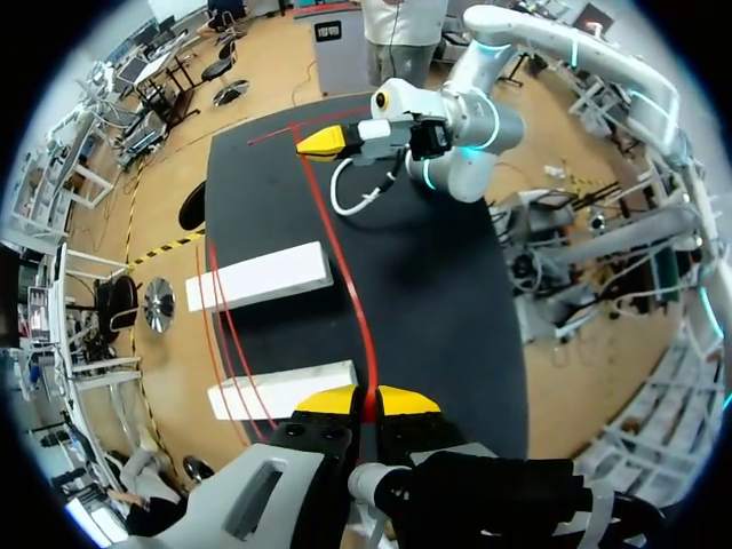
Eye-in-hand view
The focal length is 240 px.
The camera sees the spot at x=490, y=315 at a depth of 0.50 m.
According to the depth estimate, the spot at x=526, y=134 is 1.48 m from the camera.
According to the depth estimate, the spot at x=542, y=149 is 1.47 m from the camera.
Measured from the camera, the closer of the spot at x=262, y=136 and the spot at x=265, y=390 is the spot at x=265, y=390.
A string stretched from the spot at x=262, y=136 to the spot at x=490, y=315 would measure 0.74 m.
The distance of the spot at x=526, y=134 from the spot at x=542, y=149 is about 0.19 m.
